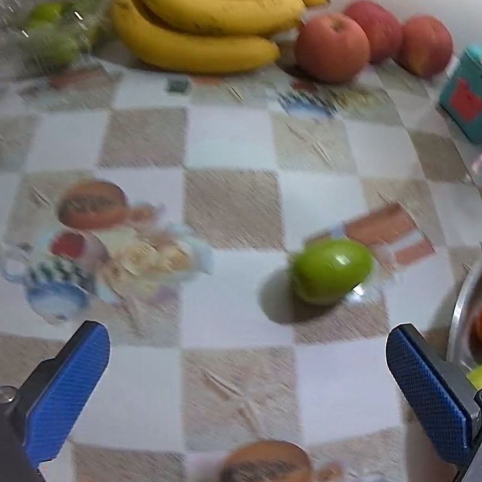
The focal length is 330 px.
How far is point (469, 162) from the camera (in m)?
0.281
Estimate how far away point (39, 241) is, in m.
0.198
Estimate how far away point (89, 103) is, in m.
0.256
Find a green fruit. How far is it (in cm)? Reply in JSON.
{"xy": [328, 269], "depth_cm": 17.9}
